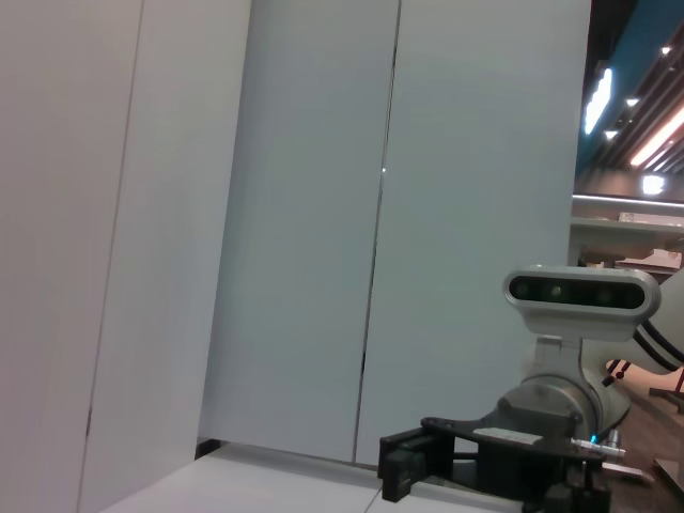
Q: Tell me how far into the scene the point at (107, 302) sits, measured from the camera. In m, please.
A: Around 0.902 meters.
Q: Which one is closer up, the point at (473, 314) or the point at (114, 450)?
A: The point at (114, 450), it seems.
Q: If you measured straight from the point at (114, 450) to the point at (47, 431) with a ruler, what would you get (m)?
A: That's roughly 0.156 meters.
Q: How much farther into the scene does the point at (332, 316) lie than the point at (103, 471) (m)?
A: Estimated 0.250 meters.
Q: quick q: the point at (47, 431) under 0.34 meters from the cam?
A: No
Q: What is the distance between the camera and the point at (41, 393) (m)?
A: 0.802 meters from the camera.
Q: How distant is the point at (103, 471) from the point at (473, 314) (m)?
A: The distance is about 0.635 meters.
